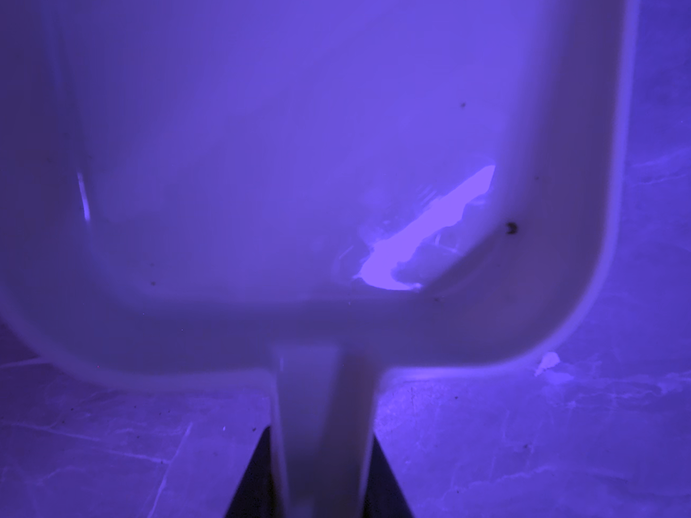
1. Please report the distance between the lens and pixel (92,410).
16.0 cm
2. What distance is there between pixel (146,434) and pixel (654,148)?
26.4 cm
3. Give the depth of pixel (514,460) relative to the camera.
18.2 cm
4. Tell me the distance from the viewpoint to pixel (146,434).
16.4 cm
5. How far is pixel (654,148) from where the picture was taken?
17.2 cm
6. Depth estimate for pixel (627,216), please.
17.4 cm
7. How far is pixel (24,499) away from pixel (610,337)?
28.5 cm
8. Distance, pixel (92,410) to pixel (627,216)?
26.1 cm
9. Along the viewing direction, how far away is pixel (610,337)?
18.0 cm
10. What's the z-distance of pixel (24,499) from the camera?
16.2 cm
